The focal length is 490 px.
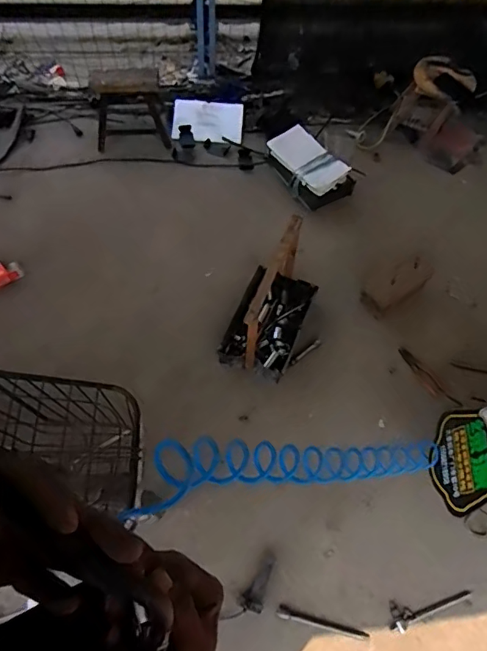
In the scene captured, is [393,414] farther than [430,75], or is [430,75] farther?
[430,75]

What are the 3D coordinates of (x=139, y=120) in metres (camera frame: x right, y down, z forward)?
(-0.424, -0.836, 2.005)

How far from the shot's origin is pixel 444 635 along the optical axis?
1180mm

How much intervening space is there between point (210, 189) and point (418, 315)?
2.977 ft

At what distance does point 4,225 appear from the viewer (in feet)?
6.107

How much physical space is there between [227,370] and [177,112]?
1159 millimetres

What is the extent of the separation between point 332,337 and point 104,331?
800mm

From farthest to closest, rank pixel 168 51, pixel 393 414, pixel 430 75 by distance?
pixel 168 51 → pixel 430 75 → pixel 393 414

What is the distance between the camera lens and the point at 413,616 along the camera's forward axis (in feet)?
3.948

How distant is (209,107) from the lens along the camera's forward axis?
2.057 m

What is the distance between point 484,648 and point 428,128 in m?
1.731

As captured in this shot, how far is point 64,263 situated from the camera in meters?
1.863

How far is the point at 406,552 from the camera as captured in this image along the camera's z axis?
1.265m

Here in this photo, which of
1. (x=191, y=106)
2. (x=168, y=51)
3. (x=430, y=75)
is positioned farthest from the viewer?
(x=168, y=51)

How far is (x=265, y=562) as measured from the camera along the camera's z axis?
4.119ft

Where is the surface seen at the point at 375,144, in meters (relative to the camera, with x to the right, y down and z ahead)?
(0.525, -0.721, 1.945)

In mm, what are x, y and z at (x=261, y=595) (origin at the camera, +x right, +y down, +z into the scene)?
(46, 685, 1227)

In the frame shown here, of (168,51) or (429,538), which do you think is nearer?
(429,538)

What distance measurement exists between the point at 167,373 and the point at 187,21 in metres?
1.629

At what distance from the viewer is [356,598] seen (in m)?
1.226

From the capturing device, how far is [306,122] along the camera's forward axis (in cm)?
202.5

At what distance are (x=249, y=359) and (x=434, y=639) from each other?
864mm

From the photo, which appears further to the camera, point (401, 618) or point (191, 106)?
point (191, 106)
